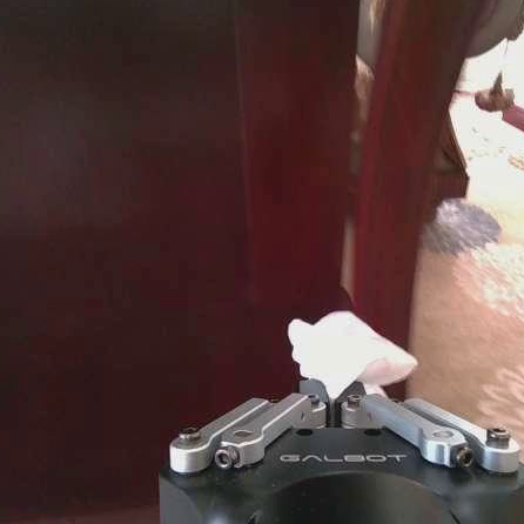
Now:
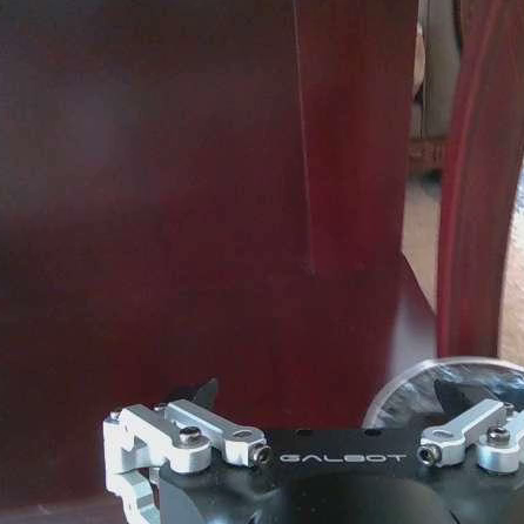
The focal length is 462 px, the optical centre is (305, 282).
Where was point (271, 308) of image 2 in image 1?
[208, 334]
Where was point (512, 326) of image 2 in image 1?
[445, 364]
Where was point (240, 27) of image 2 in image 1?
[185, 62]
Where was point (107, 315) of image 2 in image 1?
[41, 332]
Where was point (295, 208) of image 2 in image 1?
[237, 237]
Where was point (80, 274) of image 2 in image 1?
[16, 289]
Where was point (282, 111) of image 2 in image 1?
[225, 143]
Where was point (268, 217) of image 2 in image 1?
[210, 245]
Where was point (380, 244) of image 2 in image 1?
[320, 277]
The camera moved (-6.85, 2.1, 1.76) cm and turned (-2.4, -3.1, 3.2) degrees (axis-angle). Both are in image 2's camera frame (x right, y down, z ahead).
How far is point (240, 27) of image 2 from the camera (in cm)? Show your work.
Match in image 1: (185, 62)
Lens distortion: small
Corrected for the turn = (185, 62) rotated by (2.4, 3.1, -3.2) degrees = (196, 47)
Shift in x = 196 - 240 = -44 px
Pixels from centre = 196 - 305 = -109 px
Depth = (focal length × move right - pixels from centre × move ahead) / shift = (462 × (-6.85) - (-109) × 1.76) / (-44) = (-3164.7 - (-191.84)) / (-44) = -2972.86 / (-44) = 67.6 cm
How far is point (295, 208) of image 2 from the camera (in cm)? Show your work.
Match in image 1: (237, 237)
Lens distortion: small
Corrected for the turn = (237, 237) rotated by (2.4, 3.1, -3.2) degrees = (259, 221)
Shift in x = 259 - 295 = -36 px
Pixels from centre = 259 - 305 = -46 px
Depth = (focal length × move right - pixels from centre × move ahead) / shift = (462 × (-6.85) - (-46) × 1.76) / (-36) = (-3164.7 - (-80.96)) / (-36) = -3083.74 / (-36) = 85.7 cm
